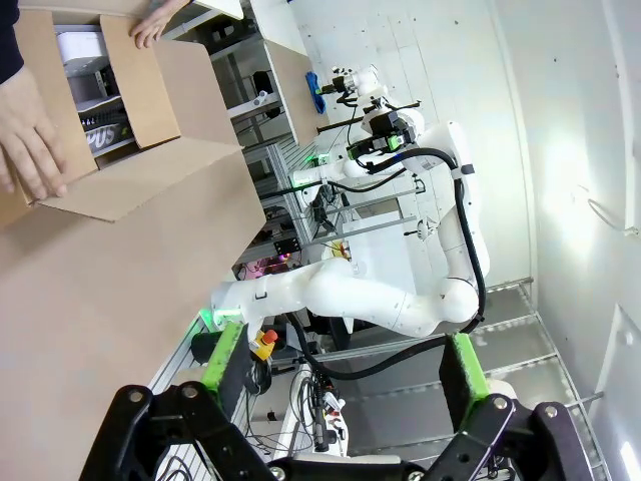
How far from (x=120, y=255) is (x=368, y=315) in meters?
0.55

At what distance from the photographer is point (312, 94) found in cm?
228.7

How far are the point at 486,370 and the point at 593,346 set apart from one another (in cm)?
99.0

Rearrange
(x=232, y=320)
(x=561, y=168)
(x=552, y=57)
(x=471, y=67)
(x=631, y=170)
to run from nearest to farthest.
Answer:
(x=232, y=320)
(x=631, y=170)
(x=552, y=57)
(x=561, y=168)
(x=471, y=67)

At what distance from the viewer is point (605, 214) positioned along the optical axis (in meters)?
1.80

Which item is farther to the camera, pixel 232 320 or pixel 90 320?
pixel 232 320

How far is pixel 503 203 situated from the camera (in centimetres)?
325.0

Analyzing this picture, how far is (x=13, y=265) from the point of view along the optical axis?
0.34m

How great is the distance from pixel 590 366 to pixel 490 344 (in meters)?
1.02

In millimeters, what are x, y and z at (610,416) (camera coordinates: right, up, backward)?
(2253, -1324, -1936)

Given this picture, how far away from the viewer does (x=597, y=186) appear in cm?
183.6

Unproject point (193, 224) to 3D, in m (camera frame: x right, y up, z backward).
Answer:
(-0.274, 0.045, -0.756)

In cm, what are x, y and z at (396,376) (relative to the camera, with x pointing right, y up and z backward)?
(68.1, -117.3, -308.5)

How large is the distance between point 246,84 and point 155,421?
340.3cm

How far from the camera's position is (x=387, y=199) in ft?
8.50

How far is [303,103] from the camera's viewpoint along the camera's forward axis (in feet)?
6.58

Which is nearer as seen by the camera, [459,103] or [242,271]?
[242,271]

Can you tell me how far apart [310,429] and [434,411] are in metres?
1.95

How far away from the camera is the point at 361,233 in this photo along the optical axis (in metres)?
2.03

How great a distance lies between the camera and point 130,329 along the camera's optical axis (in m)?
0.52

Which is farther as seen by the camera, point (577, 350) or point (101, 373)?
point (577, 350)

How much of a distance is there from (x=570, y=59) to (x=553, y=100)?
46.0cm

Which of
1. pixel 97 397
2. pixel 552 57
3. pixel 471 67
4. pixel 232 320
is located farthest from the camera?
pixel 471 67
